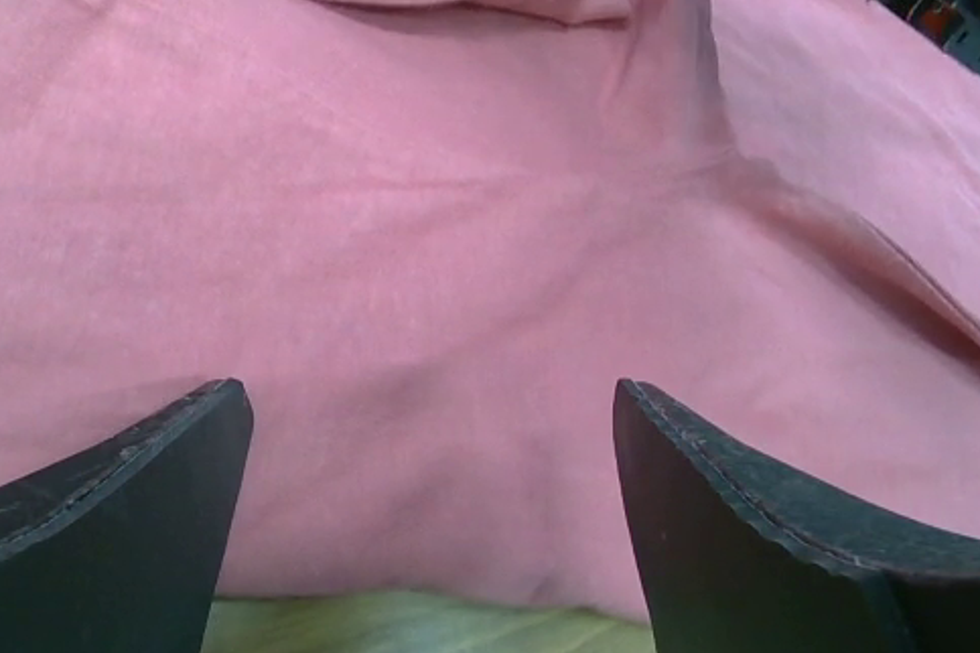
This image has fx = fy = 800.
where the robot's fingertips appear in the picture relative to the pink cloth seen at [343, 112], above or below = below
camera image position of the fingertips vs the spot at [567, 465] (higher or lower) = higher
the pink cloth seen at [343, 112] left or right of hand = left
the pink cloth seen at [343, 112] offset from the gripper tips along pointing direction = 3.0 inches
